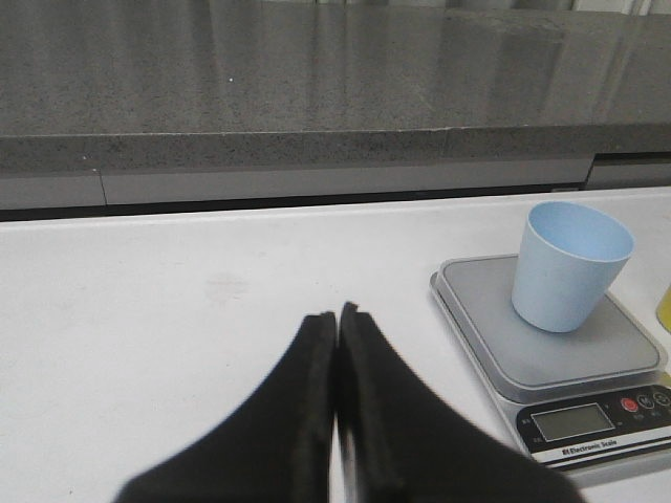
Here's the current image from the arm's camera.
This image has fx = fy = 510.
### If you stretched a string from the point at (405, 197) straight to the point at (273, 237), how long would it be?
a: 1.51 m
b: 0.75 m
c: 0.37 m
d: 0.18 m
d

### Is the point at (76, 276) nearer the camera than the point at (405, 197) is?
a: Yes
b: No
a

### Checking: how far is the point at (537, 177) from my camera right now?
a: 0.66 m
b: 1.29 m
a

### Which is farther out, the point at (510, 208) or the point at (273, 237)?
a: the point at (510, 208)
b: the point at (273, 237)
a

### Could you estimate how far the point at (12, 111) is from the camera?
a: 0.31 m
b: 0.53 m
b

### Where along the depth axis is the point at (4, 234), counting from the camera?
a: 0.28 m
b: 0.52 m
b

### Next, the distance between the point at (537, 177) and the point at (4, 234).
a: 1.08 m
b: 0.61 m
c: 1.91 m
d: 3.38 m
b

### How far do you reckon the point at (510, 208) is from the point at (76, 276)?
a: 0.24 m
b: 0.48 m
c: 0.99 m
d: 2.03 m
b

